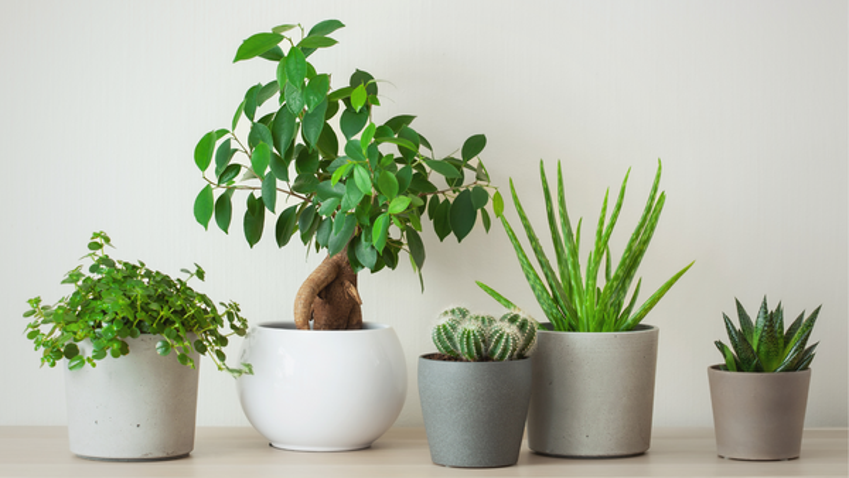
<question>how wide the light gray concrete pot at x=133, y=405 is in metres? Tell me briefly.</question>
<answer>Approximately 0.136 metres.</answer>
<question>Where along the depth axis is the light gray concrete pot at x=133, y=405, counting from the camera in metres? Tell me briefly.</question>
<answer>Close to 1.139 metres.</answer>
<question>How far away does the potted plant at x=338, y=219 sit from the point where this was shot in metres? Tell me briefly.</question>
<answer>It's 1.175 metres away.</answer>
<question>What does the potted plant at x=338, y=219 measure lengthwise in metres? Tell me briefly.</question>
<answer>Looks like 0.462 metres.</answer>
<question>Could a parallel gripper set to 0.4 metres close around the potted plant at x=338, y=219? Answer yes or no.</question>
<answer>Yes</answer>
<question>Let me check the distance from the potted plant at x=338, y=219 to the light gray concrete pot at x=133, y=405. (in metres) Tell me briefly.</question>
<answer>Roughly 0.287 metres in a straight line.</answer>
